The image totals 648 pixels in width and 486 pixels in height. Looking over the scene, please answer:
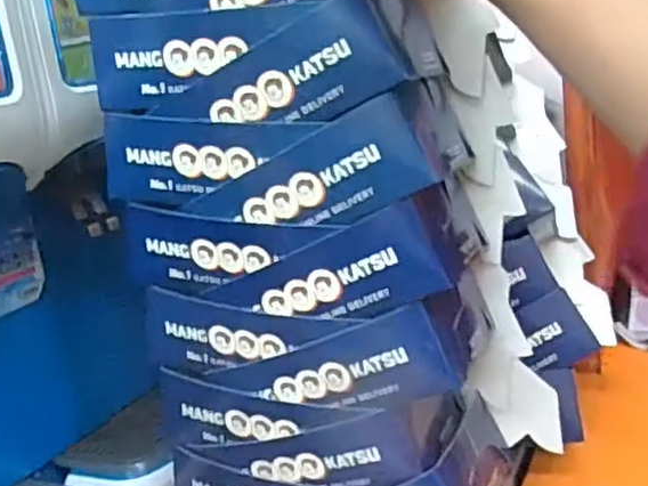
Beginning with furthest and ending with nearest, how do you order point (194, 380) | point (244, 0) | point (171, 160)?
point (194, 380)
point (171, 160)
point (244, 0)

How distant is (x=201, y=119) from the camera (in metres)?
0.449

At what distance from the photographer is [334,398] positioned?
0.473 metres

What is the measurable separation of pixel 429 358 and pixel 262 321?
10.9 cm

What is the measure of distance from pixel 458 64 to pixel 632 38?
276 mm

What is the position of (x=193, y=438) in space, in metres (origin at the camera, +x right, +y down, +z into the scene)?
(-0.092, 0.138, 0.531)

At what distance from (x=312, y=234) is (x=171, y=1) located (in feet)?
0.529

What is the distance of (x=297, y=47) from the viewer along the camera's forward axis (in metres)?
0.414

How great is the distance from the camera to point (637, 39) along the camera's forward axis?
0.734 ft

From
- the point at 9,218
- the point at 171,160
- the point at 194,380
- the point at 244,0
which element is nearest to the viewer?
the point at 244,0

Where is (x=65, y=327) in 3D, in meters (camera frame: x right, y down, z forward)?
(-0.223, 0.073, 0.648)

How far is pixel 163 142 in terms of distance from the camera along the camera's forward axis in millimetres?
463

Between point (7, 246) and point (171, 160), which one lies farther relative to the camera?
point (7, 246)

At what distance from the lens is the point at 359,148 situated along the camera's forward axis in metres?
0.422

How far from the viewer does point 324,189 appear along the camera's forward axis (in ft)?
1.426

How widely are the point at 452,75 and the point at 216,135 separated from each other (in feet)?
0.552

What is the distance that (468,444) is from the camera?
0.502 m

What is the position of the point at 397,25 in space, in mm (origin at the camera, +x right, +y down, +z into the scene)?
(48, -142, 474)

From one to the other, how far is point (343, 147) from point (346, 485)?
22.4 centimetres

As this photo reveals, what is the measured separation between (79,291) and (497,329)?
0.360 meters

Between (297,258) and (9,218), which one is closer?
(297,258)

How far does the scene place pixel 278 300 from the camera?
46.8 cm

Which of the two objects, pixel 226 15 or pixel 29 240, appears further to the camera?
pixel 29 240
